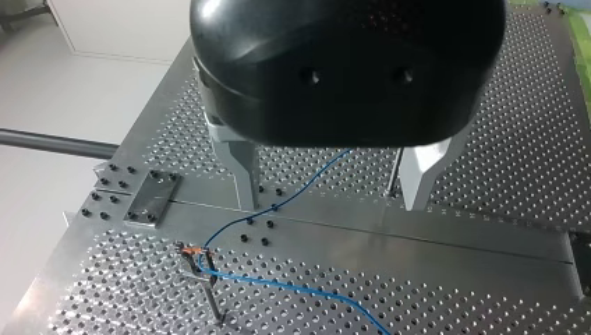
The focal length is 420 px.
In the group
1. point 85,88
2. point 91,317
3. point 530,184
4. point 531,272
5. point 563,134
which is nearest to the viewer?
point 91,317

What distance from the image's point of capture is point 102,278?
0.56m

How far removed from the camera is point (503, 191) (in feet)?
2.13

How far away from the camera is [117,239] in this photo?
0.60 metres

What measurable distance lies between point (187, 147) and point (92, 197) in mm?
164

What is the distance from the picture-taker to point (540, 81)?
2.683 feet

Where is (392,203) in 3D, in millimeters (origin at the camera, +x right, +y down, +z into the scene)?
(138, 34, 637)

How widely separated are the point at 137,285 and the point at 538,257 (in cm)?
53.7

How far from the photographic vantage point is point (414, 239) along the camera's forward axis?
0.60m

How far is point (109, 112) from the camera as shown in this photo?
179.3 cm

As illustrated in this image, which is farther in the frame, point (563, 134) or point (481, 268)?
point (563, 134)

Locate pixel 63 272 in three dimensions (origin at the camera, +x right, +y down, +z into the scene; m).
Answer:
(-0.316, 0.123, 0.567)

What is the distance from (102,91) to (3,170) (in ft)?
1.67

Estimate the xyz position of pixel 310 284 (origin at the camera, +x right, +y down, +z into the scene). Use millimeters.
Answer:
(13, 135, 554)

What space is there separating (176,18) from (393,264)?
159.8 centimetres

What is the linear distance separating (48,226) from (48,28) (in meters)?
1.27

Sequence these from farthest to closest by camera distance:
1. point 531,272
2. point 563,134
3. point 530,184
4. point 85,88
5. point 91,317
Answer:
point 85,88 → point 563,134 → point 530,184 → point 531,272 → point 91,317

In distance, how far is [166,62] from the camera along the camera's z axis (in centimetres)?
198.8

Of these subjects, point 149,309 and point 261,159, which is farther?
point 261,159

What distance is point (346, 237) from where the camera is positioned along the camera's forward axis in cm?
59.8

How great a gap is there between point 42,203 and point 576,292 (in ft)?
5.36

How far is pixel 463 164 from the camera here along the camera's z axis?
68.5 cm

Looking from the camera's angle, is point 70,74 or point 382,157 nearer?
point 382,157
